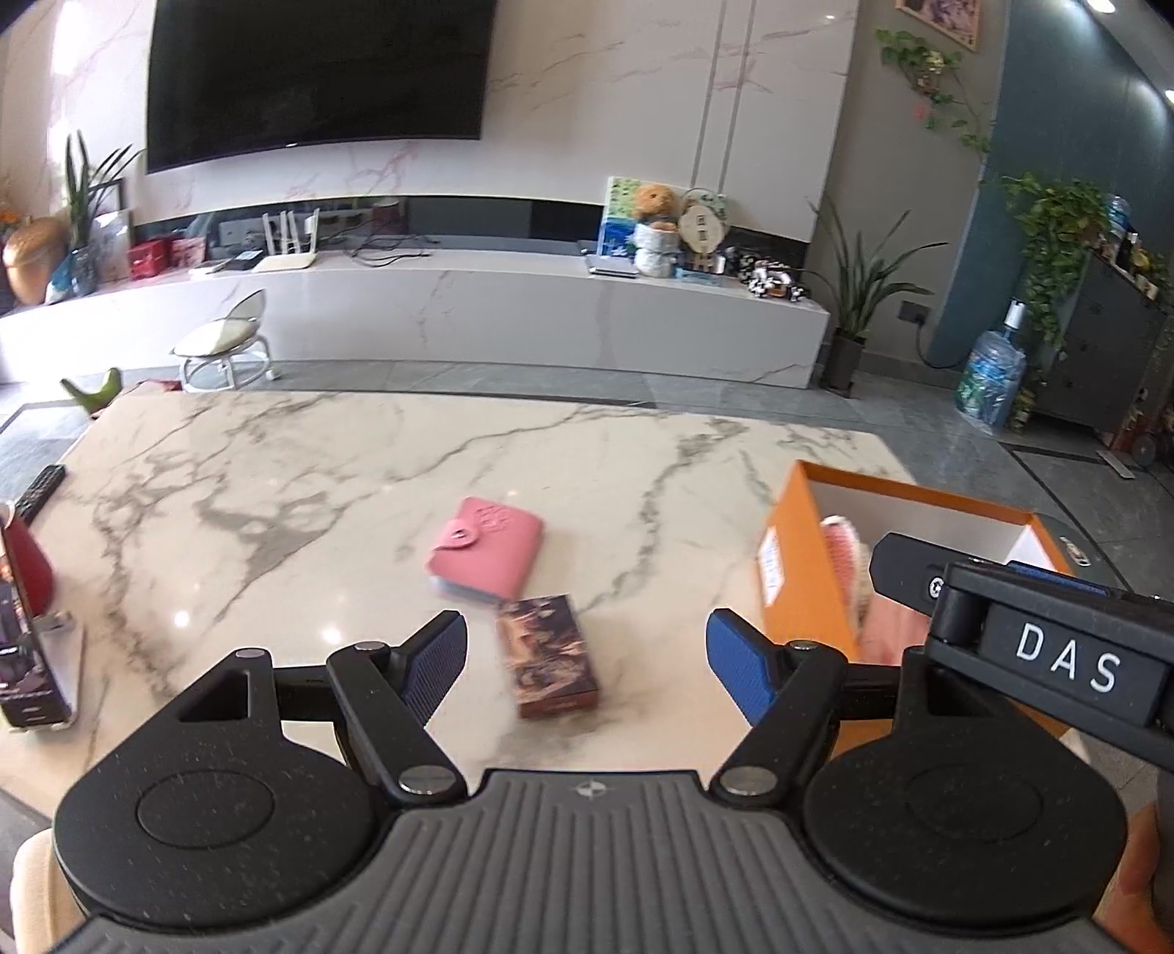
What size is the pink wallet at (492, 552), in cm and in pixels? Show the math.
Real size ≈ 7.8 cm
Edges: (442, 532), (530, 567)
Size in the image = sqrt((530 - 442)^2 + (567 - 532)^2) = 95 px
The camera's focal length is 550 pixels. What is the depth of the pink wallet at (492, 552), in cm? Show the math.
Distance = focal length * real size / size in the image = 550 * 7.8 / 95 = 45.2 cm
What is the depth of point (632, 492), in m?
0.549
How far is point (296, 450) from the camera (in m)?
0.531
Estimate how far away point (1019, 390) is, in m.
1.865
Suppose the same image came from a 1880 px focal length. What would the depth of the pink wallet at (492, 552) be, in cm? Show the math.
Distance = focal length * real size / size in the image = 1880 * 7.8 / 95 = 154.4 cm
